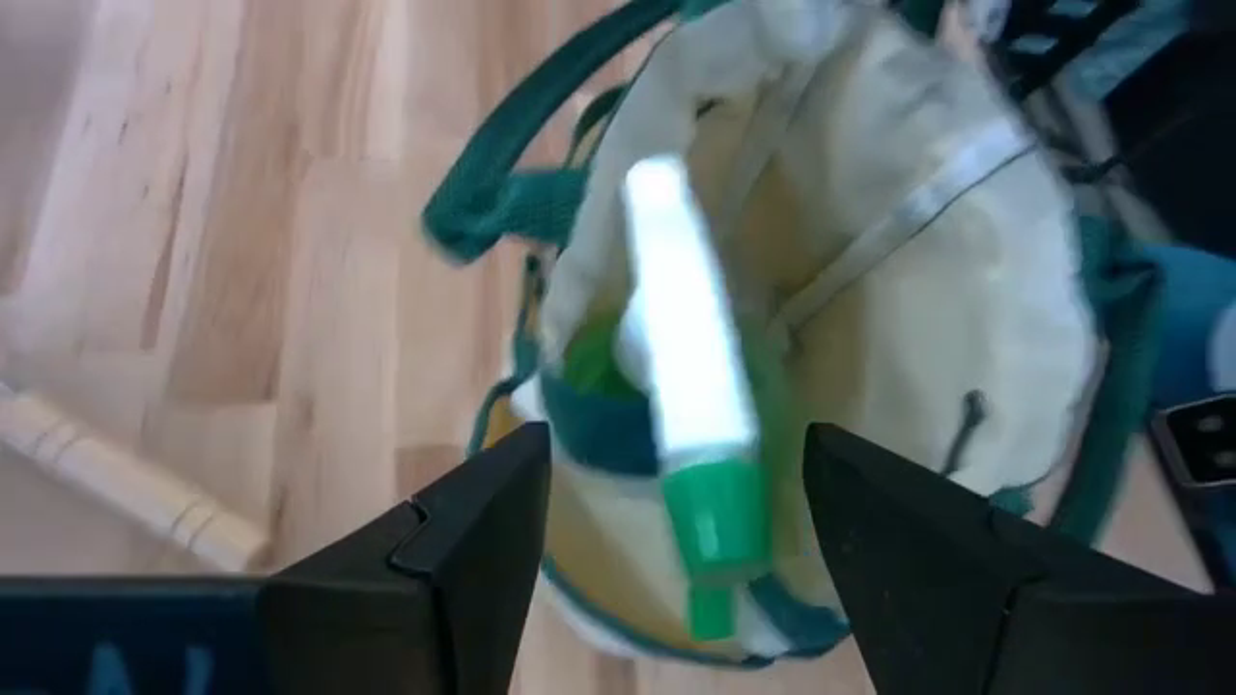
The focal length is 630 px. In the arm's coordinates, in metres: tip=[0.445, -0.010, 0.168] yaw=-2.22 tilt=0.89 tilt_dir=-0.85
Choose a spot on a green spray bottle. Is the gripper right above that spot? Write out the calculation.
Green spray bottle: pixel (680, 417)
Where the gripper would land: (679, 462)
Offset right in the image ≈ -0.004 m
Offset up in the image ≈ 0.002 m
Image right, in the arm's axes = (cos(yaw), sin(yaw)) = (cos(-2.22), sin(-2.22)) = (-0.605, -0.797)
Image up, in the arm's axes = (-sin(yaw), cos(yaw)) = (0.797, -0.605)
Move = offset right × image right + offset up × image up = -0.004 × (-0.605, -0.797) + 0.002 × (0.797, -0.605) = (0.004, 0.002) m
Target = tip + move = (0.445, -0.010) + (0.004, 0.002) = (0.449, -0.008) m
Length of the move = √(0.004² + 0.002²) = 0.004 m
Lined up (within 0.02 m)? 0.004 < 0.02, so yes
